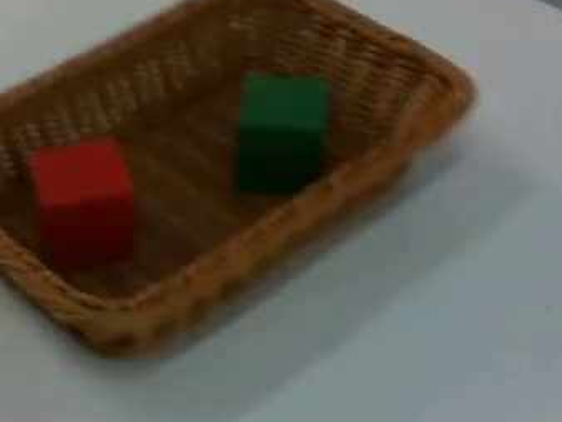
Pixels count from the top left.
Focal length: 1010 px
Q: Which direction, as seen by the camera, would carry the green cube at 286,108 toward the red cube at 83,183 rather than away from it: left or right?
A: Left
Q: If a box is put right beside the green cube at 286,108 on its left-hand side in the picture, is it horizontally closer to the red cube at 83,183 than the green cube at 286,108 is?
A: Yes
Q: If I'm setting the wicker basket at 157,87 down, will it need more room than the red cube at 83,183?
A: Yes
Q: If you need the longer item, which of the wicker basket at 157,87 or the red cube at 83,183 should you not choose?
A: The red cube
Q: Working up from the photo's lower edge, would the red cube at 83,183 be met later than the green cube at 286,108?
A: No
